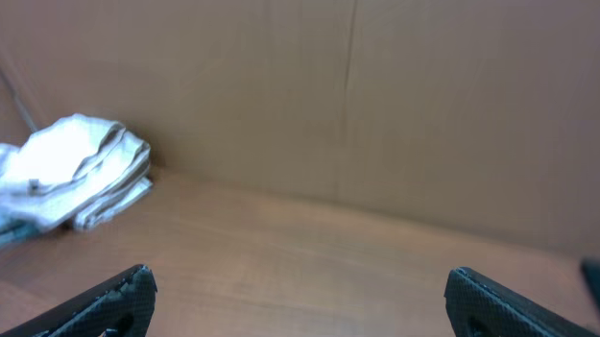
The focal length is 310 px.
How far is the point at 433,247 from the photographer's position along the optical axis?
592 millimetres

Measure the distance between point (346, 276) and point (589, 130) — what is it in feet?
1.45

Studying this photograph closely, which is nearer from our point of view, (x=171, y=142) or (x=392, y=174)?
(x=392, y=174)

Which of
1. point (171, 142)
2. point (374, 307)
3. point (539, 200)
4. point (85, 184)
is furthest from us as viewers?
point (171, 142)

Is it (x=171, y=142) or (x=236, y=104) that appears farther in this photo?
(x=171, y=142)

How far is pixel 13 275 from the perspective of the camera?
511 mm

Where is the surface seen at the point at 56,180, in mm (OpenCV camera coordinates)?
(-479, 23, 605)

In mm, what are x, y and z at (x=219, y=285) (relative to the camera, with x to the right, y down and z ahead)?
(-132, 191, 506)

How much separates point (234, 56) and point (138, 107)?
0.29 meters

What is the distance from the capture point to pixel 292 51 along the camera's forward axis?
53.3 cm

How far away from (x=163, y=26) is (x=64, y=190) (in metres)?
0.37

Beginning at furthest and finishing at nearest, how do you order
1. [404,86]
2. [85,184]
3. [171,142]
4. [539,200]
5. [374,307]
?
[171,142], [85,184], [539,200], [404,86], [374,307]

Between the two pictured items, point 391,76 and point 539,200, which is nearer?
point 391,76

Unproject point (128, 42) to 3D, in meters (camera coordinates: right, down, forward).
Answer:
(-0.341, -0.249, 0.612)

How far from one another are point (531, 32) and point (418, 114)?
0.612ft

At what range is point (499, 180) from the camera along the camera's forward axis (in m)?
0.56

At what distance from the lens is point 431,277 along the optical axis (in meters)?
0.53

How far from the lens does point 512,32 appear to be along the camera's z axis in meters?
0.43

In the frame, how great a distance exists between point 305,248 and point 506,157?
1.271 feet

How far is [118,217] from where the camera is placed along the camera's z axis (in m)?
0.64

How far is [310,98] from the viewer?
22.59 inches

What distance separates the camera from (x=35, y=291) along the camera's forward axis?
0.49 meters

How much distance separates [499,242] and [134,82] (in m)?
0.82
